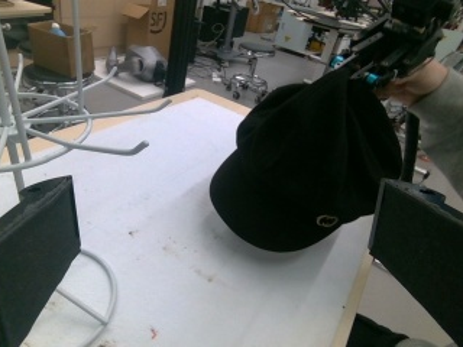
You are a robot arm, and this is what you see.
**Estimate the black hat's real width, not how big it looks in the image.
Options: 8.9 inches | 17.9 inches | 35.9 inches**
8.9 inches

**Tell me the distance from the viewpoint to the black hat.
Options: 13.7 inches | 3.9 inches | 7.3 inches**
13.7 inches

